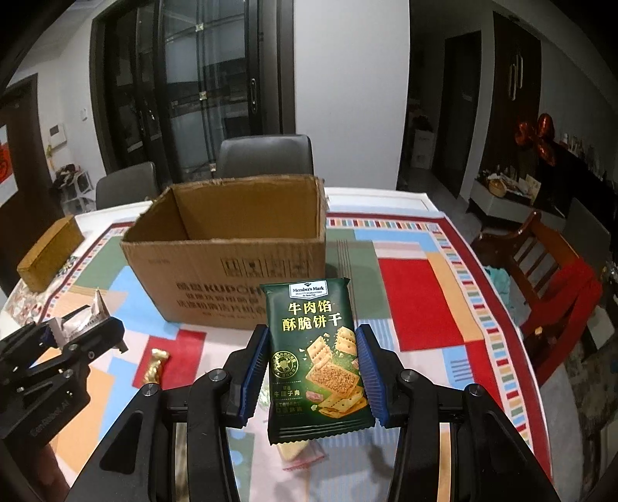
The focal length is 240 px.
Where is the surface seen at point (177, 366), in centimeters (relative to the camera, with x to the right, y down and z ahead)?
(-17.5, 12.9, 25.2)

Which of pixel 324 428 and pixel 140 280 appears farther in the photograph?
pixel 140 280

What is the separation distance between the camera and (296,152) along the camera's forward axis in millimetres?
790

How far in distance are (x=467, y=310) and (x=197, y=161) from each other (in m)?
1.680

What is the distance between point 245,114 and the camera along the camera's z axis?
1.175m

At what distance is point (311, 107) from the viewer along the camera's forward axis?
104.6cm

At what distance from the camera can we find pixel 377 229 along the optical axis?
19.04 inches

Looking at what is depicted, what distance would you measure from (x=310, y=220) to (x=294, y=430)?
290 mm

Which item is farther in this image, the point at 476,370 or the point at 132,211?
the point at 132,211

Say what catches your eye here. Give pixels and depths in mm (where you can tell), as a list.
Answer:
- gold candy (155, 365): 239 mm
- small pale packet (296, 452): 181 mm
- green cracker packet (315, 359): 108 mm
- white packet (83, 323)
- patterned tablecloth (417, 301): 333 mm

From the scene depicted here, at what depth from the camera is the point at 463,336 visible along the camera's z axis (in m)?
0.279

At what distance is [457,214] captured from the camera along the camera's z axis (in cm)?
205.1

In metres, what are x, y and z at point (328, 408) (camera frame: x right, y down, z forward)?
(0.007, 0.066, 0.096)

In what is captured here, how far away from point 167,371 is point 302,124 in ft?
4.108

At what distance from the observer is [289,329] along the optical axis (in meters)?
0.116

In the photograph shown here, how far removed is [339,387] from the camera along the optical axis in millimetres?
101

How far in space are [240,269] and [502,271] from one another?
71.2 centimetres

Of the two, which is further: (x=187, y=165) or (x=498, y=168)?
(x=498, y=168)
